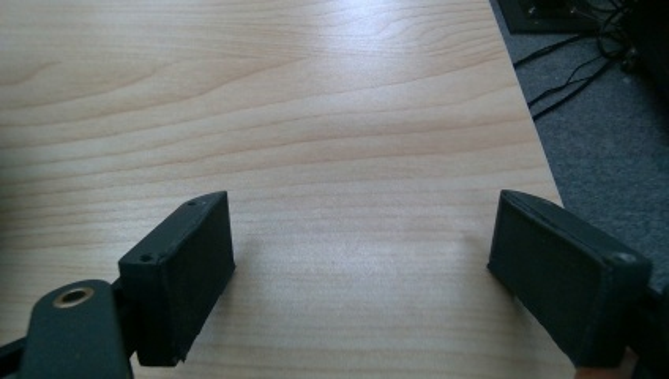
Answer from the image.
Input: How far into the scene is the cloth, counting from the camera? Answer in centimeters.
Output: I can't spot any cloth.
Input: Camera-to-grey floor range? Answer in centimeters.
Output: 96.4 centimetres
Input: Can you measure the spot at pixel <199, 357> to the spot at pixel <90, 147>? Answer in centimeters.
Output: 8.9 centimetres
